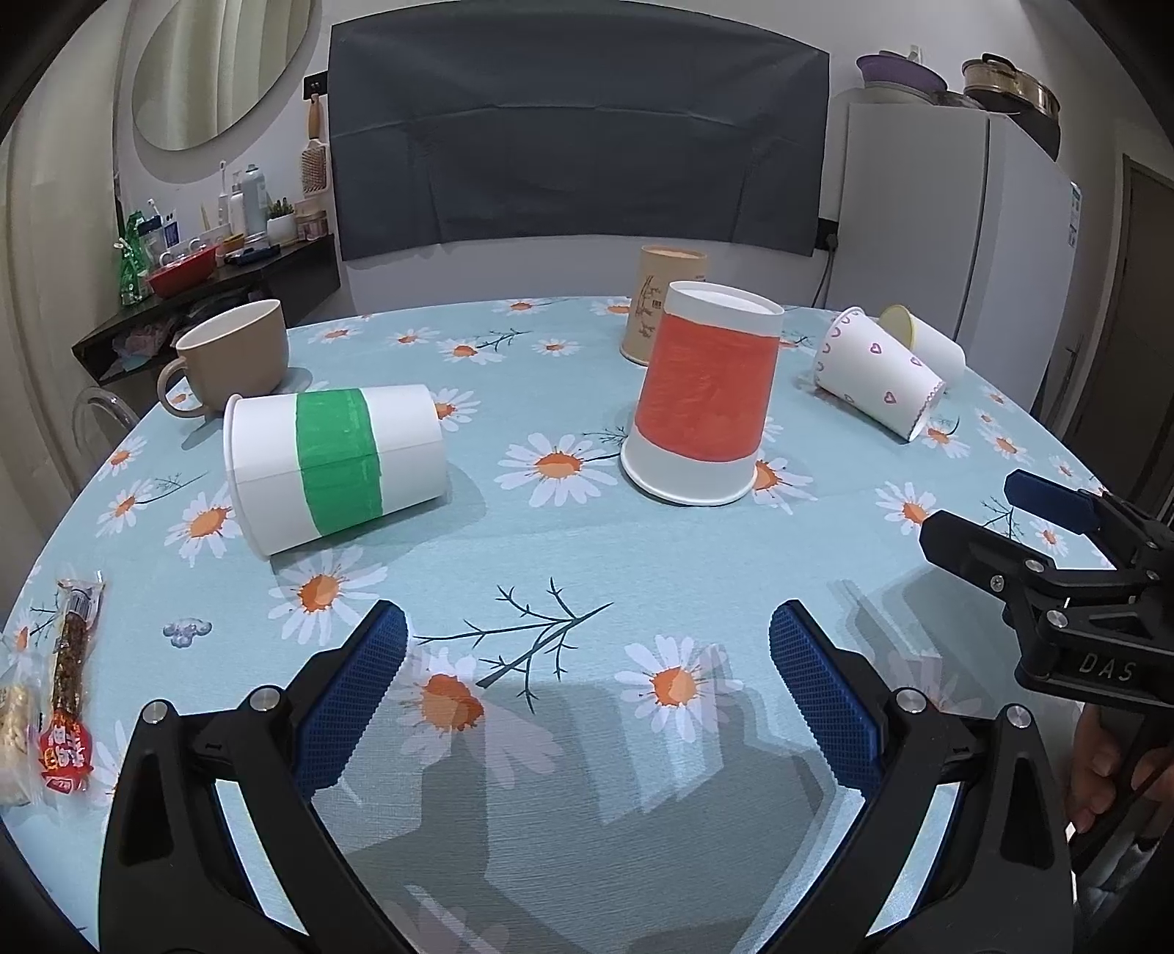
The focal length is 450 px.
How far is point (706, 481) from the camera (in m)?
0.20
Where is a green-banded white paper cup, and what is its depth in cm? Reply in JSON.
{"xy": [338, 466], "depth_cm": 15.5}
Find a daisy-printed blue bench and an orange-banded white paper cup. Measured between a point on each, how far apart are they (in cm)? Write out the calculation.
Daisy-printed blue bench: at (660, 573), depth: about 17.9 cm
Orange-banded white paper cup: at (700, 408), depth: about 18.7 cm
Gap across the image: about 7.1 cm
Depth gap = 18.7 - 17.9 = 0.8 cm
Straight-line distance = sqrt(gap across the image^2 + depth gap^2) = sqrt(7.1^2 + 0.8^2) = 7.1 cm
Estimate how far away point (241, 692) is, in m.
0.12
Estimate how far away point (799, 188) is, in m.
0.86
